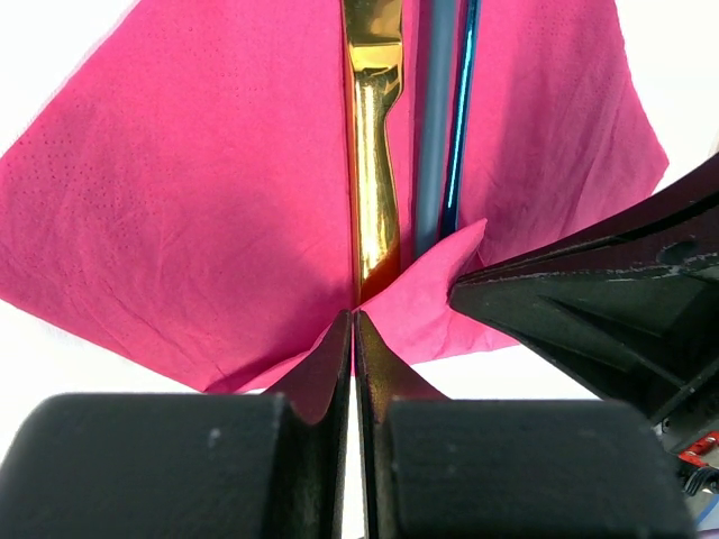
Can you estimate how far the yellow-orange knife at (376, 146) is from the point at (407, 127), in mm? A rough figure will do. Answer in JSON.
=> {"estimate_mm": 14}
Estimate depth: the point at (299, 170). (in mm) A rough figure will do. Answer in JSON.
=> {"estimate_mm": 139}
What's the depth to the yellow-orange knife at (376, 146), in mm? A rough figure will do. Answer in JSON.
=> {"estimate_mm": 144}
How far is the point at (407, 127) from where the picture was taken, in mm? A rough figure will do. Answer in JSON.
=> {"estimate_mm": 150}
Which has the lower depth value, the point at (464, 134) or the point at (121, 283)? Answer in JSON.
=> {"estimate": "point at (121, 283)"}
In three-dimensional space, how far apart are the point at (299, 170) and the point at (464, 134), in mm? A rough figure will do. Answer in JSON.
=> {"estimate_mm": 61}
